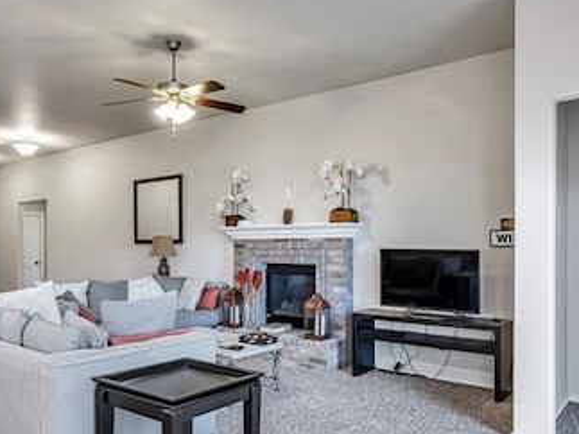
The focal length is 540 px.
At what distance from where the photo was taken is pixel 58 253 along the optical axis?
914cm

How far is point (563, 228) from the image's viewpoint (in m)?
3.98

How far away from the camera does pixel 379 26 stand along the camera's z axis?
420 centimetres

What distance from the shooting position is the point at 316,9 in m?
3.92

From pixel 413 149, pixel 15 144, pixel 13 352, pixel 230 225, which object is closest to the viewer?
pixel 13 352

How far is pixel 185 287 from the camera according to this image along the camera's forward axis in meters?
6.66

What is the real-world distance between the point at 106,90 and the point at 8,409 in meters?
3.85

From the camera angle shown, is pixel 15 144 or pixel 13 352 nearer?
pixel 13 352

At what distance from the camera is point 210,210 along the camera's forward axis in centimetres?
699

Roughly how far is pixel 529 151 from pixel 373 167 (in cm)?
224

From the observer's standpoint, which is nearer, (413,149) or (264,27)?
(264,27)

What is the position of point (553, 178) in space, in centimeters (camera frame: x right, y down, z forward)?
(158, -23, 324)

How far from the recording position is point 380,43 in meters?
4.55

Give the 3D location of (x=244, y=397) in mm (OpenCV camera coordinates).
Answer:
(-210, 851, 2504)

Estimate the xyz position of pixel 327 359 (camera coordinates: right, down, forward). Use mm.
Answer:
(363, 1371, 5102)

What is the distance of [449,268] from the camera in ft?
15.5

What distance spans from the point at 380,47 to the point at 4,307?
3.48m

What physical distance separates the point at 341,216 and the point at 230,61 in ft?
5.91

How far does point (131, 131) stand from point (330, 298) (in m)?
4.05

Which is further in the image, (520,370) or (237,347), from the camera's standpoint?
(237,347)

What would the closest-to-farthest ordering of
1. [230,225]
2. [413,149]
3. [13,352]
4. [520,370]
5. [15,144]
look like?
[13,352]
[520,370]
[413,149]
[230,225]
[15,144]

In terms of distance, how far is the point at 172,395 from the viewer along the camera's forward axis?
7.48ft

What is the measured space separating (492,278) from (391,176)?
1371mm
